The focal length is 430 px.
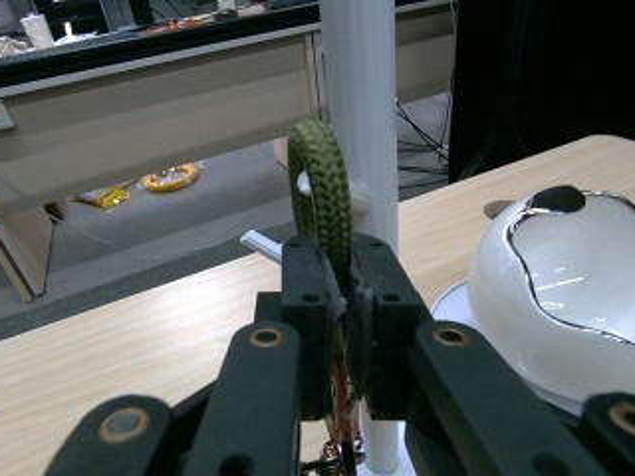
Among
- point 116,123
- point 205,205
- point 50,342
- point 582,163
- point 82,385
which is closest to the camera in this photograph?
point 82,385

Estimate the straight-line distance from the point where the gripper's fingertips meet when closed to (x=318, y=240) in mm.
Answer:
11

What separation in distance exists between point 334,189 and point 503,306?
178 millimetres

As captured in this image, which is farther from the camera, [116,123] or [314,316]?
[116,123]

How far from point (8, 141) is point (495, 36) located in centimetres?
149.7

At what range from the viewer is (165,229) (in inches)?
71.04

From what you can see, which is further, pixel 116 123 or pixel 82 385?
pixel 116 123

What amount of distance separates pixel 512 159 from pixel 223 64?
1020 millimetres

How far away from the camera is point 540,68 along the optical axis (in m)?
1.33

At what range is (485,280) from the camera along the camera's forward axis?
0.833 ft

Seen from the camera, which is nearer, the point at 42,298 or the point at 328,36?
the point at 328,36

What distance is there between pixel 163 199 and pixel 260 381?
2.12 metres

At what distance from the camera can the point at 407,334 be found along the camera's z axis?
0.08 m

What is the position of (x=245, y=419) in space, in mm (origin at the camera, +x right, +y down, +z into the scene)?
(-9, 23, 53)

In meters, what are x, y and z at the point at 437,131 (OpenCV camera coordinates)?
(0.589, -0.524, 2.156)

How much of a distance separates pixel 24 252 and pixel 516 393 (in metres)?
1.74

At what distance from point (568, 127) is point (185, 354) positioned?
1358 millimetres

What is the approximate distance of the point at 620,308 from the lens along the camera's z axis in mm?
287

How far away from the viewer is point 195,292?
1.339ft

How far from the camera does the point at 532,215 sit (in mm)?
252

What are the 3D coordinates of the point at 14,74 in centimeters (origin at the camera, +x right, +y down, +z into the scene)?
(-58.5, -31.6, 79.9)

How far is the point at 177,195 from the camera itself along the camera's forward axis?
2.06 m

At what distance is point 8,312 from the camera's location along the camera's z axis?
142.0 cm

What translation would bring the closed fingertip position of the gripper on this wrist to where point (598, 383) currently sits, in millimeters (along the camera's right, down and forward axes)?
(132, 64, 101)

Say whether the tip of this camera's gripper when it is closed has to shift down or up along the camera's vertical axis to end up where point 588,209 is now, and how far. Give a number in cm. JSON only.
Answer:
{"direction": "up", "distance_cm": 2.6}

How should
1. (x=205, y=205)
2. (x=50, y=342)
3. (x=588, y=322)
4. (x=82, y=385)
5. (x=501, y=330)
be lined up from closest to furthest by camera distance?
(x=501, y=330)
(x=588, y=322)
(x=82, y=385)
(x=50, y=342)
(x=205, y=205)

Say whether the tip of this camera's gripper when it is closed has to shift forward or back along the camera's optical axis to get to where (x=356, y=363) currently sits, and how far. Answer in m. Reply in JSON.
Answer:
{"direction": "back", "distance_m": 0.026}
